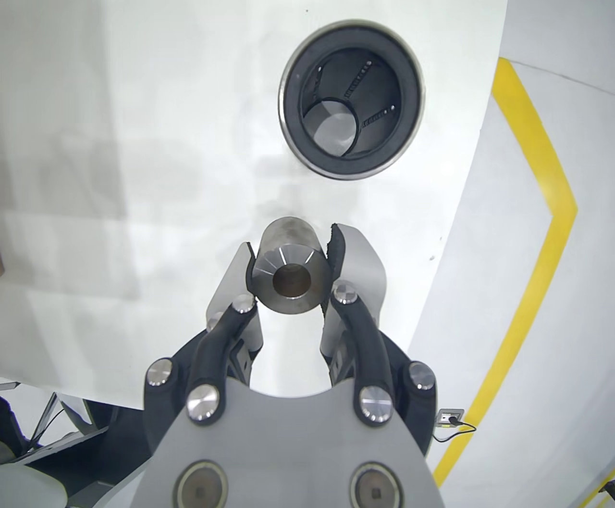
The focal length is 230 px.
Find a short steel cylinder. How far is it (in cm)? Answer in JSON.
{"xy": [290, 277], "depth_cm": 10.1}
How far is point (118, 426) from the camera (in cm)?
54.6
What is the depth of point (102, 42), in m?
0.126
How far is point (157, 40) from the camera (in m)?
0.126
